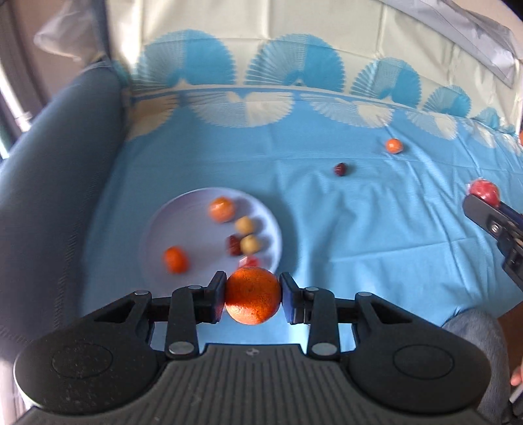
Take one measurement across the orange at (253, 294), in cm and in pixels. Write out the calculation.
Actual size ≈ 3.3 cm
Edges: (253, 266), (253, 325)
Size in pixels = 325 - 266 = 59 px
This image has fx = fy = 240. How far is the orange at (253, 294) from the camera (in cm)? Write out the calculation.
Depth = focal length * actual size / size in pixels = 240 * 3.3 / 59 = 13.4 cm
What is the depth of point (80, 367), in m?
0.04
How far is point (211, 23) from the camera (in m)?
0.42
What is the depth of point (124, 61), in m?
0.44
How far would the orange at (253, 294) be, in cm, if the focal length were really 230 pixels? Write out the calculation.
Depth = focal length * actual size / size in pixels = 230 * 3.3 / 59 = 12.9 cm
